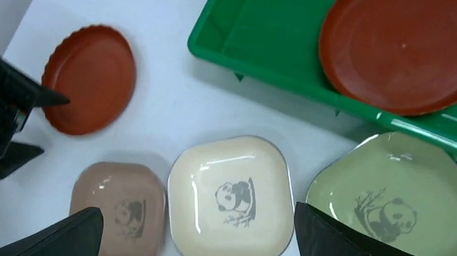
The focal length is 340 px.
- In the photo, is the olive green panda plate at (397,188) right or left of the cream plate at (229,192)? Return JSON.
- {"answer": "right"}
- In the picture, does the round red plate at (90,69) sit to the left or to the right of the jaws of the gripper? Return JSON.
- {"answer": "left"}
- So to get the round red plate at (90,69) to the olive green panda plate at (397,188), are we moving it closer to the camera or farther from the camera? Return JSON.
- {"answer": "closer"}
